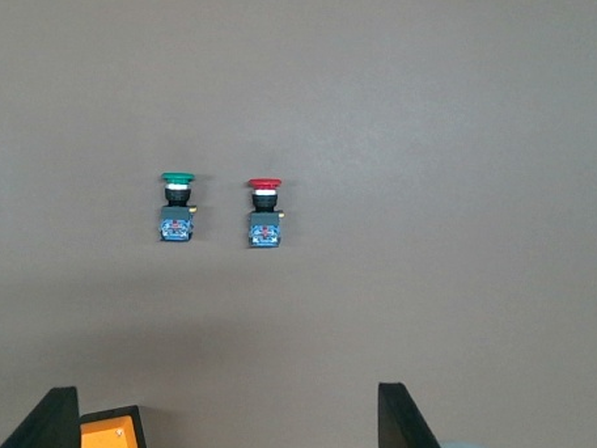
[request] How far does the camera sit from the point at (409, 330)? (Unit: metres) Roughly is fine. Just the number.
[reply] 0.62
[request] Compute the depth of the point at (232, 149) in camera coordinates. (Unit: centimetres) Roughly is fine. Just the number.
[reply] 60
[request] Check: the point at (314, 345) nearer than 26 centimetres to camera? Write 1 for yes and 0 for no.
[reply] 0
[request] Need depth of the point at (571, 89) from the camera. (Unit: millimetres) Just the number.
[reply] 613
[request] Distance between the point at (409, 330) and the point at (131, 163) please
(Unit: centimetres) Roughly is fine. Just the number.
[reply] 39
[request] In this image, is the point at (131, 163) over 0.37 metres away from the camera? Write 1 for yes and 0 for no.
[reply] 1
